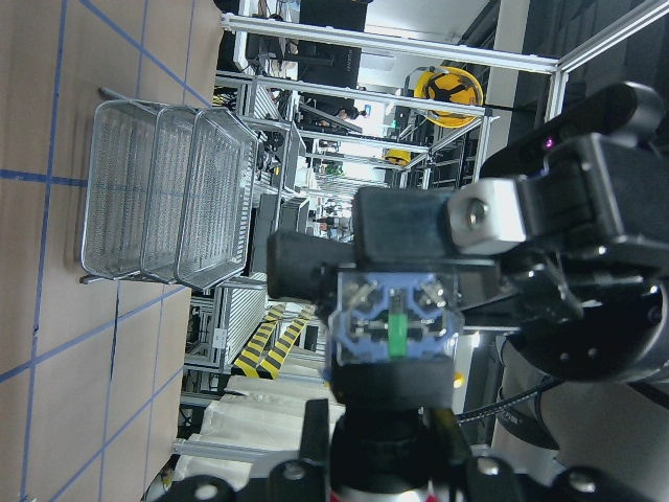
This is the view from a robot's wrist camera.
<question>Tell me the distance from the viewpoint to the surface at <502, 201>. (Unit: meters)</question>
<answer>0.119</answer>
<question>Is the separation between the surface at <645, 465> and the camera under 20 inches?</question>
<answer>Yes</answer>
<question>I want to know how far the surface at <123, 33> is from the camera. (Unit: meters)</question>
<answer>0.749</answer>
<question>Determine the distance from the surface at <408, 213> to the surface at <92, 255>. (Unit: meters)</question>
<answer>0.722</answer>
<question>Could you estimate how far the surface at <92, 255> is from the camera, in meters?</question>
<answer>0.728</answer>
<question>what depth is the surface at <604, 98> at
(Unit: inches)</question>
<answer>7.9</answer>
